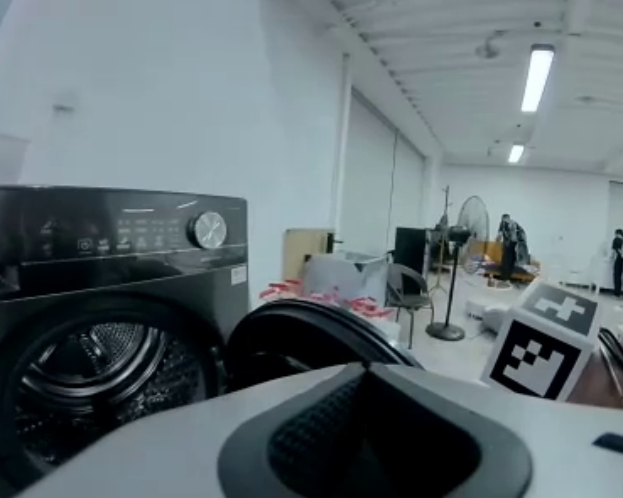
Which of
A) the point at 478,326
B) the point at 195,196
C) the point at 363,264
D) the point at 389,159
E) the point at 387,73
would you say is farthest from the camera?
the point at 389,159

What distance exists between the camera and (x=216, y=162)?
137.6 cm

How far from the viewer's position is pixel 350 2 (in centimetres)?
166.8

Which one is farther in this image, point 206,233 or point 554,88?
point 554,88

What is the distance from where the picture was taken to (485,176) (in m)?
4.57

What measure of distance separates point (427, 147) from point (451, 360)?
4.33 meters

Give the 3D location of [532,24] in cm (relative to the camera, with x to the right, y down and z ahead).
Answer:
(181.5, -197.3, 119.0)

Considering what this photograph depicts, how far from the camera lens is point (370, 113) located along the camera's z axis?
8.710 ft

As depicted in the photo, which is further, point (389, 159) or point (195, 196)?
point (389, 159)

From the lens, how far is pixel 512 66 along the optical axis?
1858 mm

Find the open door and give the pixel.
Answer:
(311, 335)

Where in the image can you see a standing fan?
(468, 233)

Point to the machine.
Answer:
[58, 309]

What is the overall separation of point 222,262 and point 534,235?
5.81 metres

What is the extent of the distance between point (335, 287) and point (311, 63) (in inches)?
69.37

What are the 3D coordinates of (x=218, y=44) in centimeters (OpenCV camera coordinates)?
(-56.7, -112.1, 117.4)

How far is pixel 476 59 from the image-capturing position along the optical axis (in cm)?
199.1

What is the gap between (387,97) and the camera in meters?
2.78

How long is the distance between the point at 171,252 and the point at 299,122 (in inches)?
66.29

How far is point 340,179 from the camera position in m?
2.26
